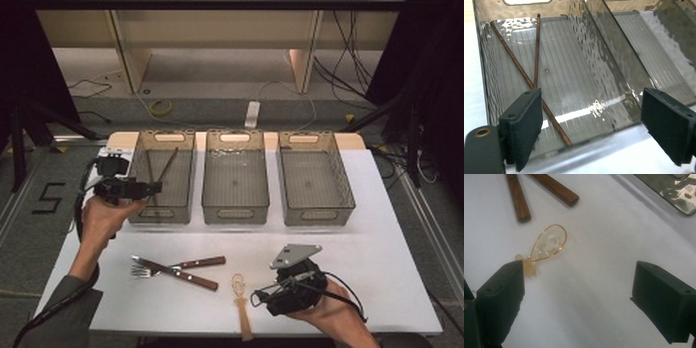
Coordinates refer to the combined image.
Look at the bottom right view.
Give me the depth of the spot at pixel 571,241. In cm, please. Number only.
18.7

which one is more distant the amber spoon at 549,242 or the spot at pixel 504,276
amber spoon at 549,242

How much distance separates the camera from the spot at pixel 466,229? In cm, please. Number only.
18.0

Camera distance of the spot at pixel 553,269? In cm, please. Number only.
17.3

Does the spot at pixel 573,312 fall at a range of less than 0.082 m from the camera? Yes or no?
no

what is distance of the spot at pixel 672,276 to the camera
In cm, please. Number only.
8.4

